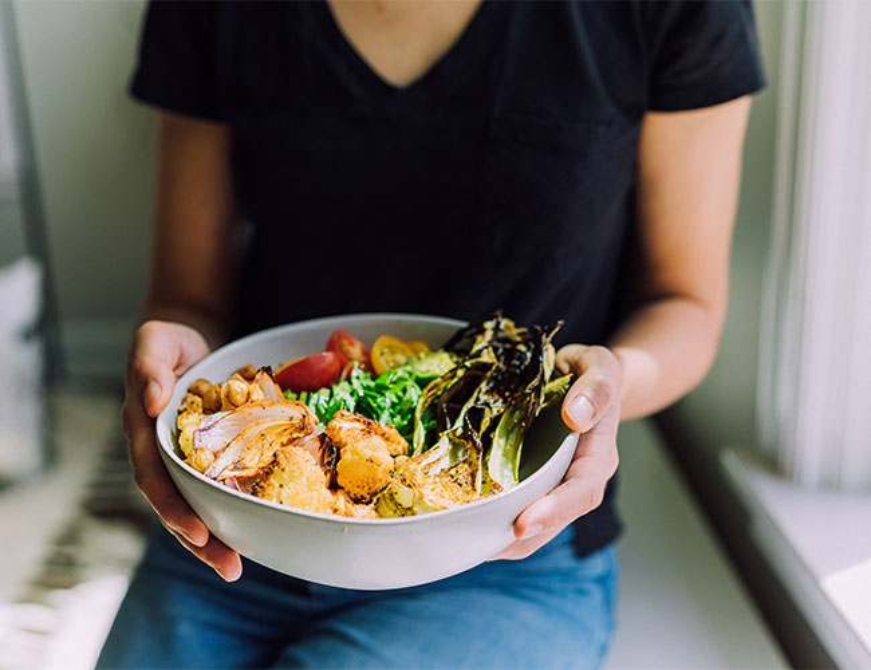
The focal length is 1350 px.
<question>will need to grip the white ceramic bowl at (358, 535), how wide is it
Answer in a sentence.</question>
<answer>It's about 17.6 centimetres across.</answer>
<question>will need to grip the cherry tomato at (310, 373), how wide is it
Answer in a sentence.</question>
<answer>It's about 1.9 centimetres across.</answer>
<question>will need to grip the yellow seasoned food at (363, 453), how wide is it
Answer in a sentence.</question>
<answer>It's about 4.1 centimetres across.</answer>
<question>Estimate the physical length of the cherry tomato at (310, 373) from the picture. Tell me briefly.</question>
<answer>Maybe 3.9 centimetres.</answer>
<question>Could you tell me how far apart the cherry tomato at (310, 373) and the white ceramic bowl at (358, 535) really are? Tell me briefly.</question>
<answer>Somewhere around 14.7 centimetres.</answer>
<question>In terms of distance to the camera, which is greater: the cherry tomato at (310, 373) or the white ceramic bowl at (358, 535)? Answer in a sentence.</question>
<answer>The cherry tomato is further away.</answer>
